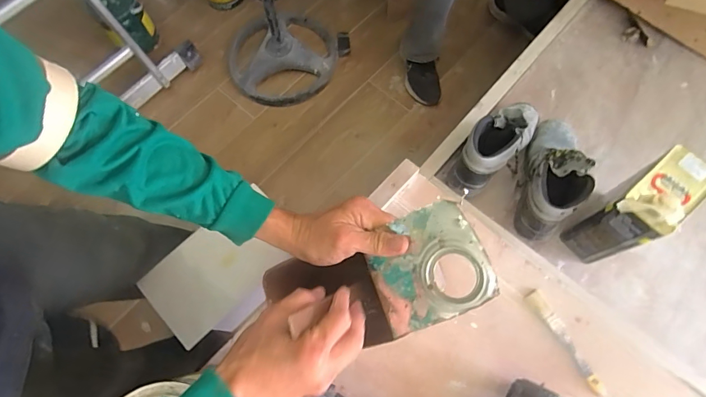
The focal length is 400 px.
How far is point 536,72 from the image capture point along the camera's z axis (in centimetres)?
102.7

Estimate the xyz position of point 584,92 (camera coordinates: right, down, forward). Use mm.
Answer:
(600, -276, 1035)

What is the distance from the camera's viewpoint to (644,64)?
41.34 inches

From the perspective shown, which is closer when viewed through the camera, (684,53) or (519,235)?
(519,235)

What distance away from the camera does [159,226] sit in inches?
39.21

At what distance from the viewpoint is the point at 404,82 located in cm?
144.8

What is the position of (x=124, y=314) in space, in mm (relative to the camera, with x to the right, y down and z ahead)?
(-679, 347, 1188)

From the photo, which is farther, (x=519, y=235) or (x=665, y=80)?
(x=665, y=80)

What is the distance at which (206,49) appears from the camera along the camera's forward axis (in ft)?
5.239

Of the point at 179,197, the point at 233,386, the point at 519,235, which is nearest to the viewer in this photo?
the point at 233,386

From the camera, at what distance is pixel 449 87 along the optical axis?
146.4cm

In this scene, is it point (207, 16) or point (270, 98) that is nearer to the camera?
point (270, 98)

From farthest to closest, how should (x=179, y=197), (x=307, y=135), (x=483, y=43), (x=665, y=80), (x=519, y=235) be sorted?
1. (x=483, y=43)
2. (x=307, y=135)
3. (x=665, y=80)
4. (x=519, y=235)
5. (x=179, y=197)

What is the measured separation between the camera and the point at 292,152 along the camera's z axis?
1350 millimetres

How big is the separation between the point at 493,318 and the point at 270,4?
113.8 cm

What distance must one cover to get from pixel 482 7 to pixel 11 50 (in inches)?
62.43

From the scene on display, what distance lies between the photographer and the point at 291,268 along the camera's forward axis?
1.628 feet

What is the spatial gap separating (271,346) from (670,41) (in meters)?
1.275

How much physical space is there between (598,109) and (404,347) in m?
0.805

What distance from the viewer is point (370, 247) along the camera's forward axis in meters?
0.374

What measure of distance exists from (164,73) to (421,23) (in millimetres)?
927

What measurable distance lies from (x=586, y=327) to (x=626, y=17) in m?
0.901

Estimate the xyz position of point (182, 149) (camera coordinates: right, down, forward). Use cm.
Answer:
(-16.3, -4.7, 38.2)
